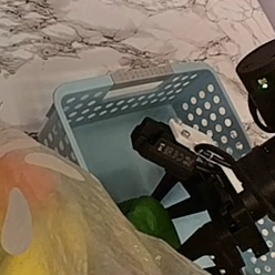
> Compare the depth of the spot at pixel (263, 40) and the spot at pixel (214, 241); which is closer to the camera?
The spot at pixel (214, 241).
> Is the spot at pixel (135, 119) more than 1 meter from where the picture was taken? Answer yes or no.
No.
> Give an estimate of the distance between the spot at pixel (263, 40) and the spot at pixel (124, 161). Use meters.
About 0.445 meters.
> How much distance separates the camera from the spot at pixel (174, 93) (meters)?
About 0.449 meters.
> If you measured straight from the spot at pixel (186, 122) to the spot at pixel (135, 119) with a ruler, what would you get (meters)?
About 0.071 meters.
